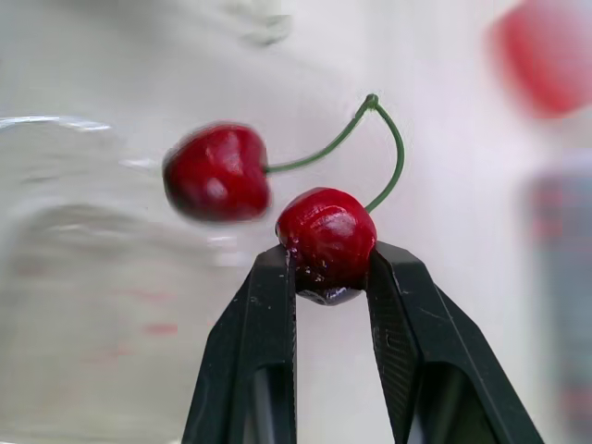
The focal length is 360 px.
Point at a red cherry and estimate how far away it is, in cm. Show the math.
Location: (213, 175)
Edges: (163, 178), (262, 169)
Size in the image = sqrt((262 - 163)^2 + (178 - 169)^2) = 99 px
Actual size ≈ 2.6 cm
Depth = focal length * actual size / size in the image = 360 * 2.6 / 99 = 9.5 cm
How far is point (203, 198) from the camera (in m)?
0.09
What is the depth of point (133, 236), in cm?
21.2
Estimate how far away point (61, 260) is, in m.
0.19
